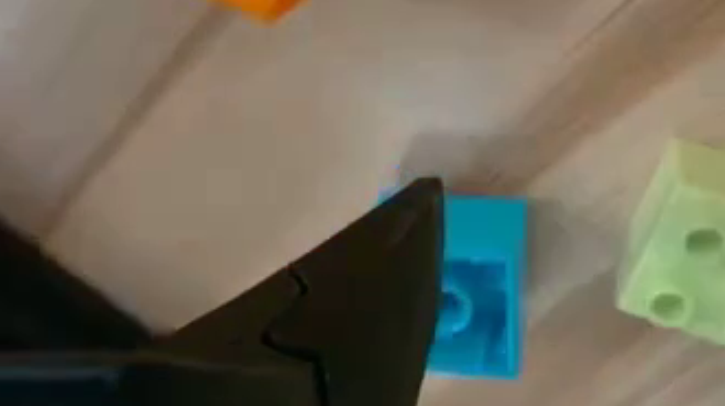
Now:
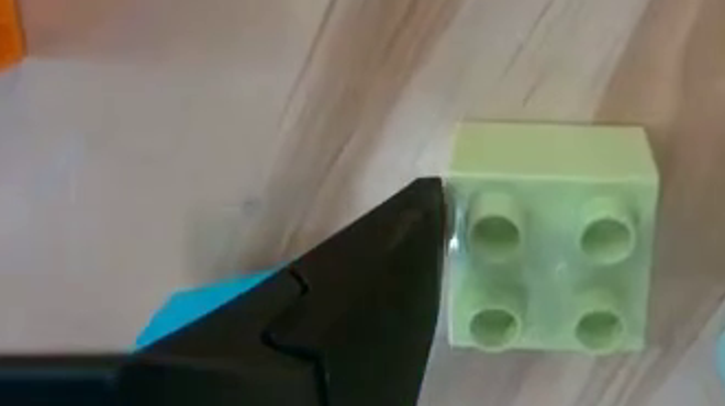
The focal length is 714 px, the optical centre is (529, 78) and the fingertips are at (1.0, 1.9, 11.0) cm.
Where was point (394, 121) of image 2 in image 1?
[627, 116]
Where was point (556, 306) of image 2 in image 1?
[722, 306]
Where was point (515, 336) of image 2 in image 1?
[681, 319]
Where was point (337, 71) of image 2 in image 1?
[595, 63]
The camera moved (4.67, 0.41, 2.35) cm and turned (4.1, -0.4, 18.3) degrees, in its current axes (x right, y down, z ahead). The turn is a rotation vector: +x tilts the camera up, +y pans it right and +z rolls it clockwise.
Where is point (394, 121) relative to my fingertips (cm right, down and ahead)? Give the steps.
In image 1: (627, 116)
Lens distortion: small
Corrected for the turn = (627, 116) rotated by (-4.1, 0.4, -18.3) degrees = (648, 133)
Shift in x = 648 − 394 = 254 px
Pixels from centre = 648 − 529 = 119 px
Depth = (focal length × move right − pixels from centre × move ahead) ÷ shift = (714 × 4.67 − 119 × 2.35) ÷ 254 = (3334.38 − 279.65) ÷ 254 = 3054.73 ÷ 254 = 12.0 cm
Right of the camera = (x − centre x) × depth ÷ focal length = (394 − 529) × 12.0 ÷ 714 = -2.3 cm
Down from the camera = (y − centre y) × depth ÷ focal length = (121 − 78) × 12.0 ÷ 714 = 0.7 cm
From the fingertips = (right, down, depth) − fingertips = (-2.3, 0.7, 12.0) − (1.0, 1.9, 11.0) = (-3.3, -1.2, 1.0) cm
Between the fingers? maybe
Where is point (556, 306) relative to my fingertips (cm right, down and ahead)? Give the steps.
In image 1: (722, 306)
Lens distortion: small
Corrected for the turn = (722, 306) rotated by (-4.1, 0.4, -18.3) degrees = (803, 288)
Shift in x = 803 − 556 = 247 px
Pixels from centre = 803 − 529 = 274 px
Depth = (focal length × move right − pixels from centre × move ahead) ÷ shift = (714 × 4.67 − 274 × 2.35) ÷ 247 = (3334.38 − 643.9) ÷ 247 = 2690.48 ÷ 247 = 10.9 cm
Right of the camera = (x − centre x) × depth ÷ focal length = (556 − 529) × 10.9 ÷ 714 = 0.4 cm
Down from the camera = (y − centre y) × depth ÷ focal length = (306 − 78) × 10.9 ÷ 714 = 3.5 cm
From the fingertips = (right, down, depth) − fingertips = (0.4, 3.5, 10.9) − (1.0, 1.9, 11.0) = (-0.6, 1.6, -0.1) cm
Between the fingers? maybe
